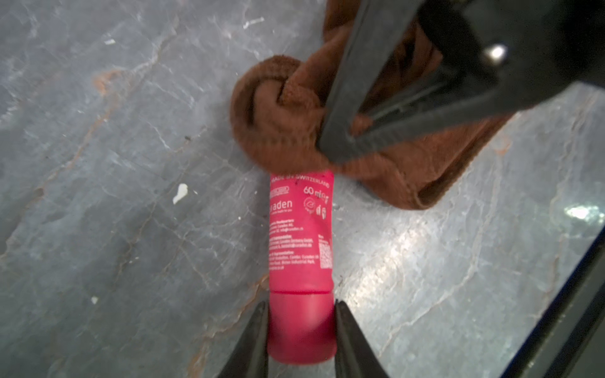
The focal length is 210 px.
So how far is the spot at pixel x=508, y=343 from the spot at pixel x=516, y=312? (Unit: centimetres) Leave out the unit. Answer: 1.7
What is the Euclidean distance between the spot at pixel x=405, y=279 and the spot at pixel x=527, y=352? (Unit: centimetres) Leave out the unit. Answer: 7.8
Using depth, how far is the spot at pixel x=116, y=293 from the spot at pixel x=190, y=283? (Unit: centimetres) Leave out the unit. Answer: 3.7
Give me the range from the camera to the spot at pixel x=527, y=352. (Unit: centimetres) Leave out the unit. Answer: 11.9
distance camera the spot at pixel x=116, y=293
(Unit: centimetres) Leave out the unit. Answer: 11.0
